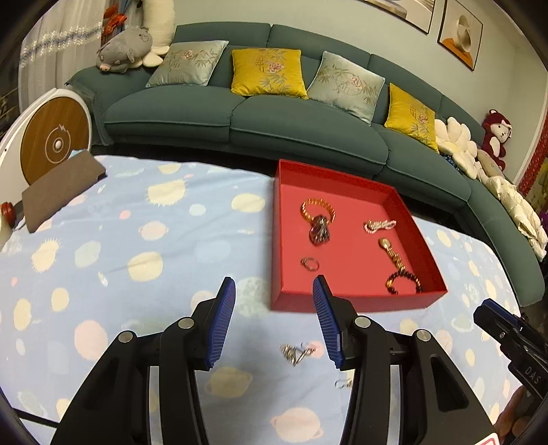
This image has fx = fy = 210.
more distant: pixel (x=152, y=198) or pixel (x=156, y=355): pixel (x=152, y=198)
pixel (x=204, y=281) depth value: 22.3 cm
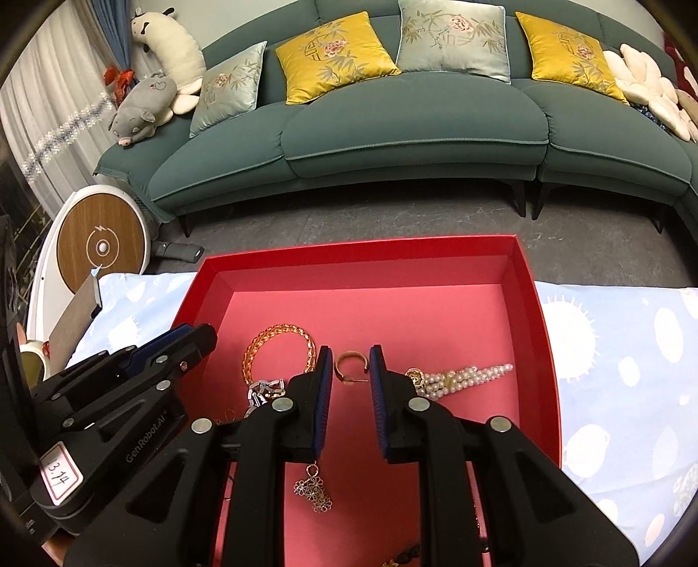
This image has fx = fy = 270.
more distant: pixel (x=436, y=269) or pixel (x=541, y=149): pixel (x=541, y=149)
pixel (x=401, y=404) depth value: 8.1 cm
